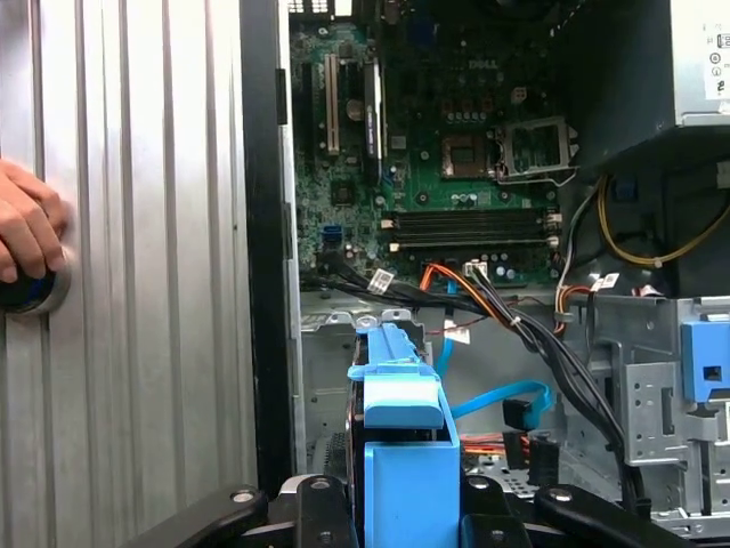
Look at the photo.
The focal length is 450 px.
depth of the spot at pixel 617,211 roughly 42.5 centimetres
depth of the spot at pixel 132,162 roughly 42.0 centimetres
depth of the spot at pixel 17,263 roughly 37.2 centimetres
depth of the spot at pixel 270,58 roughly 24.9 centimetres
depth of the spot at pixel 422,486 roughly 10.5 centimetres
depth of the spot at pixel 61,412 roughly 41.5 centimetres
Any idea how far the spot at pixel 116,315 is from the spot at pixel 617,211? roughly 48.0 centimetres
From this vantage point, how far off is the spot at pixel 116,315? roughly 41.8 centimetres
